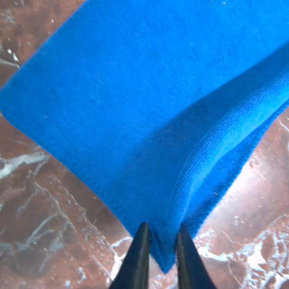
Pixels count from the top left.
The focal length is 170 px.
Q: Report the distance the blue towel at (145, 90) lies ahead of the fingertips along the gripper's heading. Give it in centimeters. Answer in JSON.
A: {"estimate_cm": 7.1}
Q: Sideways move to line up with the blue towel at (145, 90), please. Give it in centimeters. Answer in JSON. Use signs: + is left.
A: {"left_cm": 1.3}
